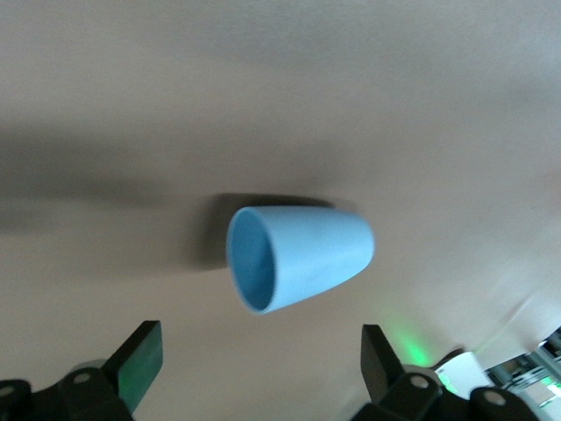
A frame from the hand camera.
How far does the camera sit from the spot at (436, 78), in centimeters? Approximately 27.3 cm
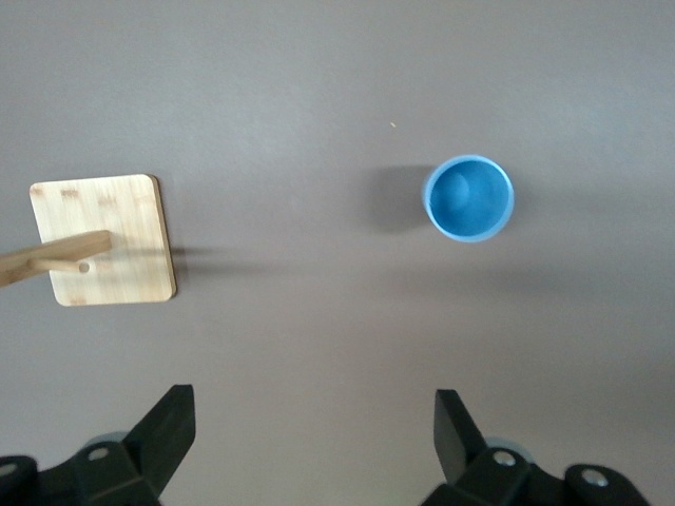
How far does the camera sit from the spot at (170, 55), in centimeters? Approximately 46.2 cm
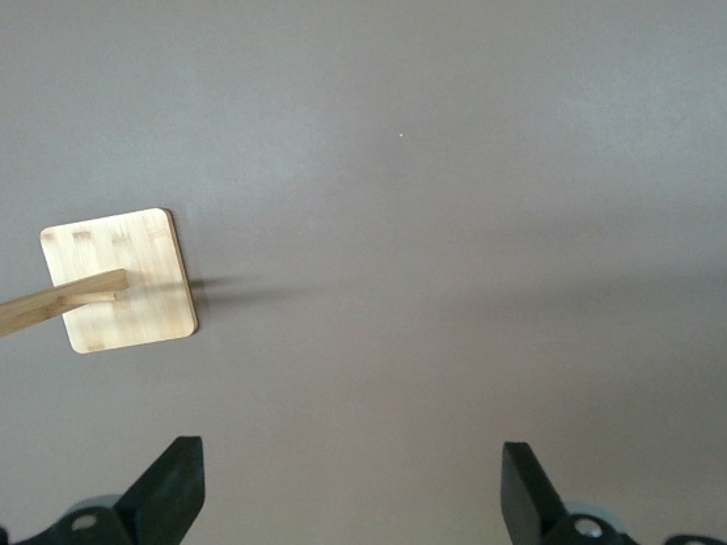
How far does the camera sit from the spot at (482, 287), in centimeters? Approximately 61.4 cm
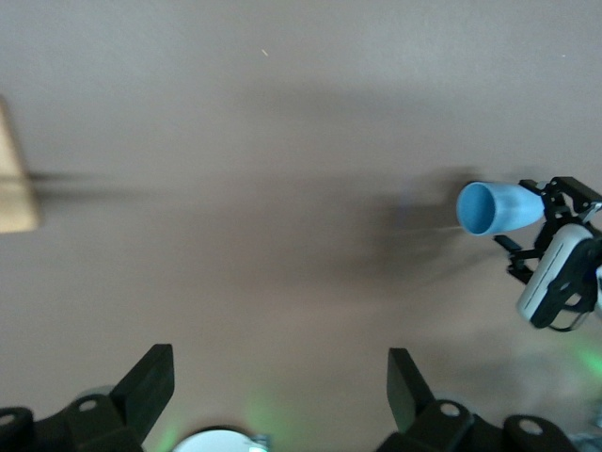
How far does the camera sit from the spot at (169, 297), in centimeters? Approximately 52.4 cm
